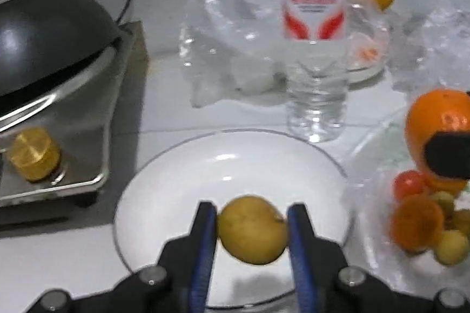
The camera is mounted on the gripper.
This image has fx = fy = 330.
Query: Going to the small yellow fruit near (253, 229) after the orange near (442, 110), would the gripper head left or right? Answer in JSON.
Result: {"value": "left"}
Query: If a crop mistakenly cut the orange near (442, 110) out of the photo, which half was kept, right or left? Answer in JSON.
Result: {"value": "left"}
